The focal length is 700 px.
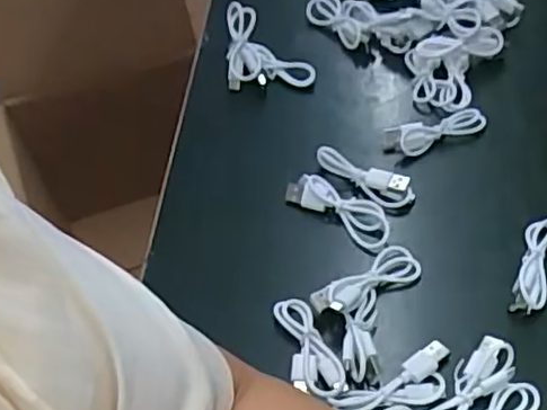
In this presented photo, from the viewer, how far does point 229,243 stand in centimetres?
44.9

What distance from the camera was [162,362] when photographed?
274 mm

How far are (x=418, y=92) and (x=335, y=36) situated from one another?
3.52 inches

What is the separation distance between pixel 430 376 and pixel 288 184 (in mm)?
167

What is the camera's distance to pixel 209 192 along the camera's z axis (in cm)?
48.6

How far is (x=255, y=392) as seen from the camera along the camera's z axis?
311mm

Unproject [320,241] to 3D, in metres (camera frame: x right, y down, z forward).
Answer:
(0.032, 0.024, 0.453)

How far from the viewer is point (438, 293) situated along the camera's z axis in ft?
1.39

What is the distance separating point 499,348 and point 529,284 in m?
0.05

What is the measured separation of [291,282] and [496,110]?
0.695ft

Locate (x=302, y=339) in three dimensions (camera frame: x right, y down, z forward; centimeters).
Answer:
(1.8, 7.8, 39.9)

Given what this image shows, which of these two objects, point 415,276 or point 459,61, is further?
point 459,61

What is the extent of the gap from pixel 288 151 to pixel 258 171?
2.6 cm

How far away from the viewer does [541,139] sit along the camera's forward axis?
485mm

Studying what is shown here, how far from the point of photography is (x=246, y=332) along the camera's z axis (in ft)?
1.36

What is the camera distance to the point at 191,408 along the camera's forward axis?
274 mm

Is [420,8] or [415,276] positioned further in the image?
[420,8]

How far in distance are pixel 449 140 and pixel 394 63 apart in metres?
0.10

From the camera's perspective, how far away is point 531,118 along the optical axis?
501 mm

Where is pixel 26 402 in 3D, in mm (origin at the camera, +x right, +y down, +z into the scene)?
(-67, 55, 196)
